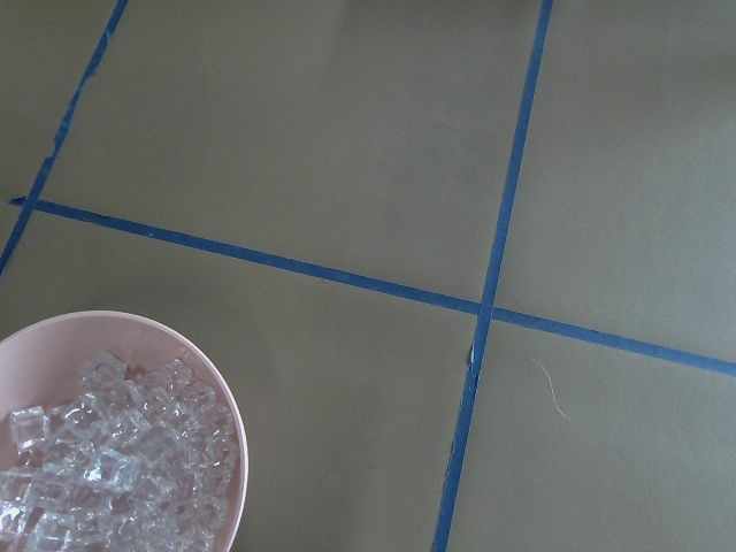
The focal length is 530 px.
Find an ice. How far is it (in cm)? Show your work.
Location: (29, 424)
Endpoints: (26, 409), (33, 445)
Size in pixels = √((33 - 26)² + (445 - 409)²) = 37 px
Real size ≈ 2.5 cm
Distance = focal length × real size / size in pixels = 530 × 2.5 / 37 = 35.8 cm
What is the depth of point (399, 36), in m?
0.505
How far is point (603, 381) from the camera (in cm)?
41.8
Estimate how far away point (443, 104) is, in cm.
48.5
